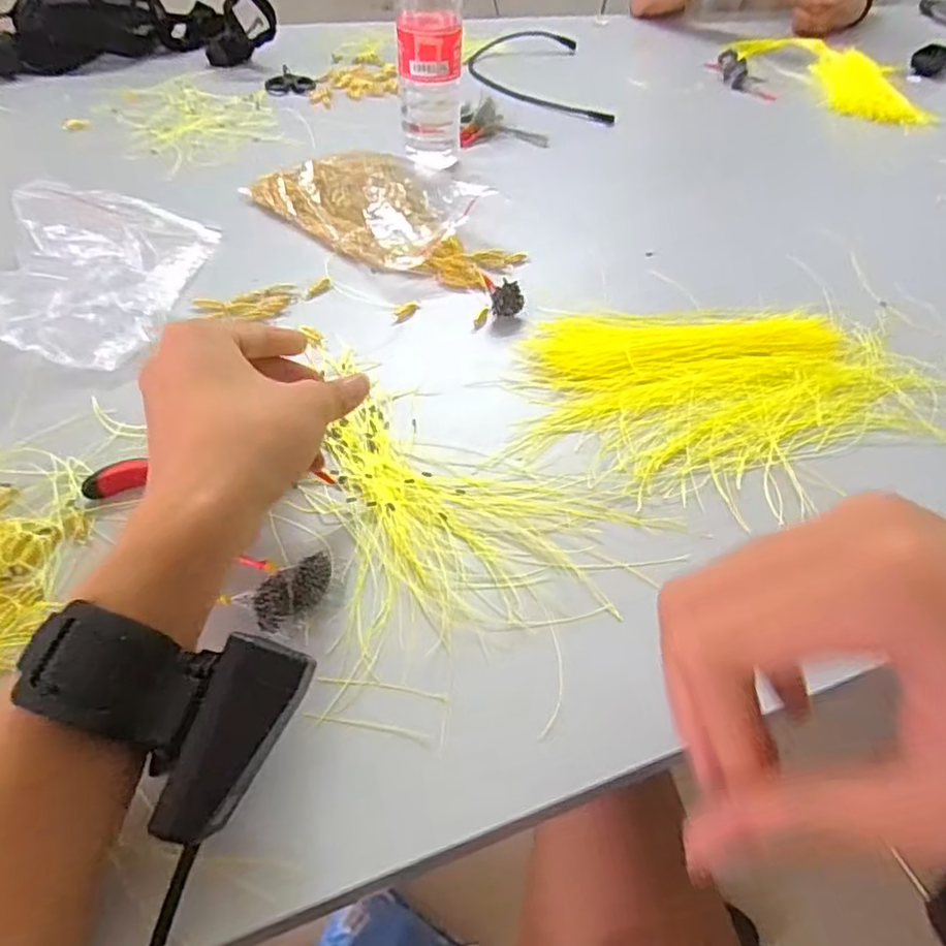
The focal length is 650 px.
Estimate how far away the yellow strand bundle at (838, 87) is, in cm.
93.5
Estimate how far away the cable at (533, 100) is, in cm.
90.1
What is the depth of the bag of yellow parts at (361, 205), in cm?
59.4
